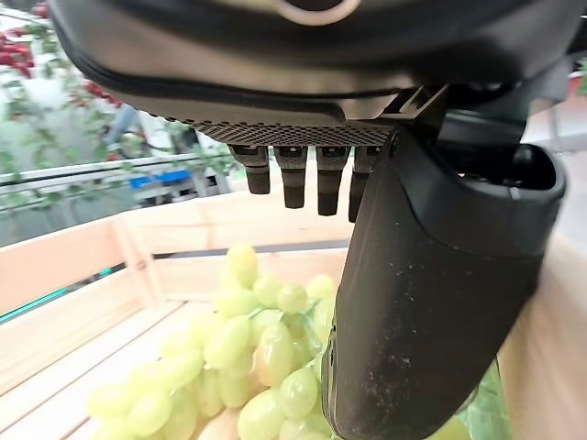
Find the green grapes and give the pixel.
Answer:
[247, 348]

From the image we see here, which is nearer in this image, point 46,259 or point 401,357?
point 401,357

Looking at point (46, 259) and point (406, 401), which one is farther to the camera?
point (46, 259)

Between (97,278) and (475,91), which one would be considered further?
(97,278)

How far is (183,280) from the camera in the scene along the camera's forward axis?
39.5 centimetres

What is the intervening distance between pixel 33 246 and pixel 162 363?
271mm

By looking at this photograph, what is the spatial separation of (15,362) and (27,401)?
63 millimetres

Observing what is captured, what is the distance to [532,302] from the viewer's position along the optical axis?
64 millimetres

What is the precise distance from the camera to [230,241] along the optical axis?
349mm

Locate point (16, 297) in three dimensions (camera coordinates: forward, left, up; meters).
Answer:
(0.297, 0.314, -0.074)

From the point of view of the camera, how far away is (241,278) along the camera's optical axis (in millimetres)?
212

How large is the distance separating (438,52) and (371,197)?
0.034m

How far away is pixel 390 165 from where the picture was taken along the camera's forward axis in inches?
2.48

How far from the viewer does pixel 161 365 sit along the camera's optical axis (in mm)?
175

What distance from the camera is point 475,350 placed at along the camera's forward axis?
0.210 ft

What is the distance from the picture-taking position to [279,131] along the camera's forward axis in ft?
0.265

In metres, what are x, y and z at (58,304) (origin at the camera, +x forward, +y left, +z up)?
(0.326, 0.292, -0.089)
